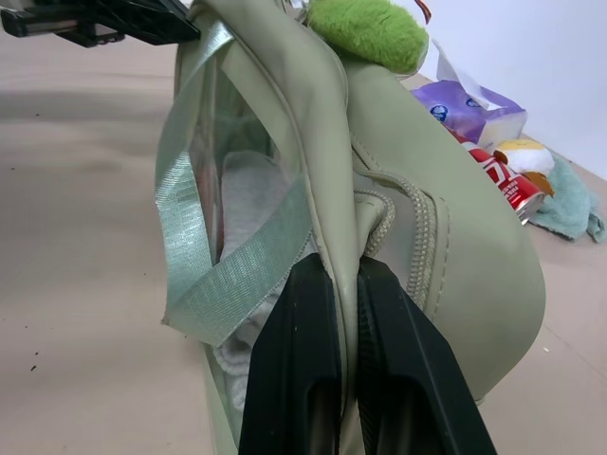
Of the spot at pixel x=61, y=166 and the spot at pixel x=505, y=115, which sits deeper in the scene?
the spot at pixel x=505, y=115
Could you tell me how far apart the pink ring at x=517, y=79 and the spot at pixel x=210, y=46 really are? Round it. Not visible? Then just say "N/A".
N/A
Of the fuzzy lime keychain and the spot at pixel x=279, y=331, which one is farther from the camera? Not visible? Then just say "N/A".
the fuzzy lime keychain
